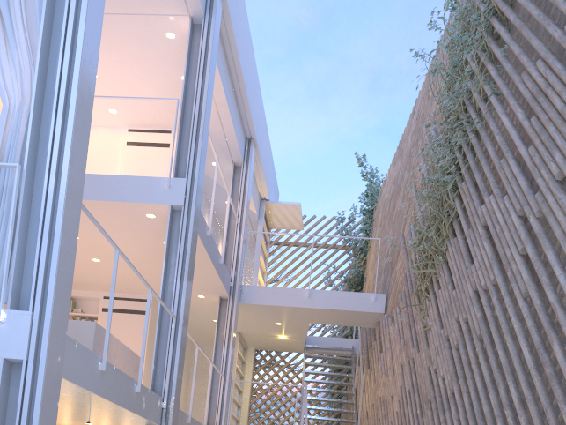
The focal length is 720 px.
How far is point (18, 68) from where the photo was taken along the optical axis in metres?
2.91

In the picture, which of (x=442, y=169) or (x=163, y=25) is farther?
(x=163, y=25)

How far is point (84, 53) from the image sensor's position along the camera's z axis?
2796 mm

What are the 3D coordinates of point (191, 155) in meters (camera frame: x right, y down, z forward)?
(-0.55, -0.31, 4.71)

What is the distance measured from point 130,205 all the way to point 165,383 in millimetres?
1131

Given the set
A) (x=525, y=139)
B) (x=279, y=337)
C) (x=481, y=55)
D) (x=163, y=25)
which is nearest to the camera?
(x=525, y=139)

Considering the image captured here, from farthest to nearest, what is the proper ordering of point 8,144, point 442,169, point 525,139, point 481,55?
point 442,169, point 481,55, point 525,139, point 8,144

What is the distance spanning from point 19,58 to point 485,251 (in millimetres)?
2022

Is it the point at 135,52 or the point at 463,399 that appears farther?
the point at 135,52

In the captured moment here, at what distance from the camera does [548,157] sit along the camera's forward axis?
9.06 feet

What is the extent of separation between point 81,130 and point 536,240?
1.71 metres

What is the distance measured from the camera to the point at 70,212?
2.63 meters

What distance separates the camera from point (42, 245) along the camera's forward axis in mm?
2523

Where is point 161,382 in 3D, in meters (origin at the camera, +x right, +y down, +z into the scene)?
(-0.72, 0.97, 4.25)

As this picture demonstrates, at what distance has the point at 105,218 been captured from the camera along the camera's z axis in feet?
16.1

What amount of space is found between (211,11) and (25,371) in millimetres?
3201

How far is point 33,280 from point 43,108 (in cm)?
64

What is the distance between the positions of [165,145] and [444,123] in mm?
2475

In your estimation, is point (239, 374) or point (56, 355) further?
point (239, 374)

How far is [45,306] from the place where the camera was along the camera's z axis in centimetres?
247

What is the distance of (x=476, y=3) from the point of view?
413 cm

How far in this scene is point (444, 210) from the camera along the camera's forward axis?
419 centimetres

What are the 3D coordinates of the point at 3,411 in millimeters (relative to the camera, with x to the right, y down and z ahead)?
(-949, 641, 2362)
